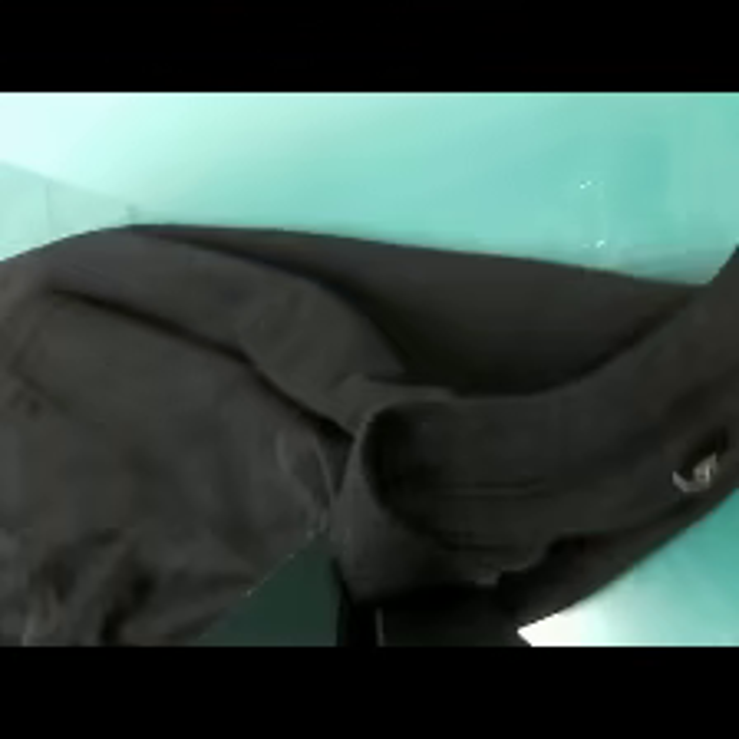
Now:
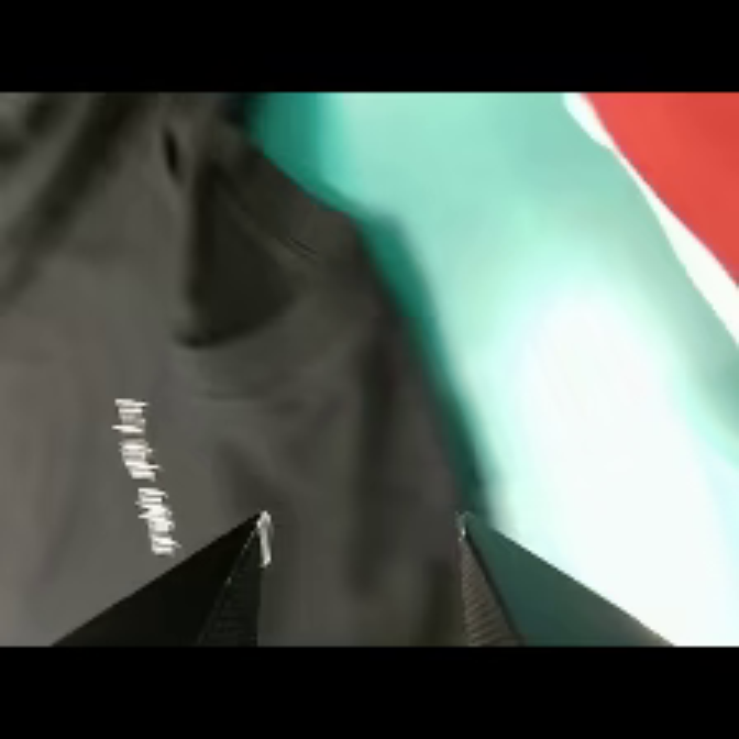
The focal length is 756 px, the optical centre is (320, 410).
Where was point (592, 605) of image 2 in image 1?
on the gripper
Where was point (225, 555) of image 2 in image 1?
on the gripper
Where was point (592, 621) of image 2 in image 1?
on the gripper
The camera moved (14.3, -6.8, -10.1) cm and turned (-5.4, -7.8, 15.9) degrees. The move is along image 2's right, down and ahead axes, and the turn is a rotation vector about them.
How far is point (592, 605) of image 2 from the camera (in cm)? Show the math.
In image 1: it moves with the camera, so can't triangulate
Estimated depth ≈ 11.8 cm
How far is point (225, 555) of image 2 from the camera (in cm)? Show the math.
In image 1: it moves with the camera, so can't triangulate
Estimated depth ≈ 14.2 cm
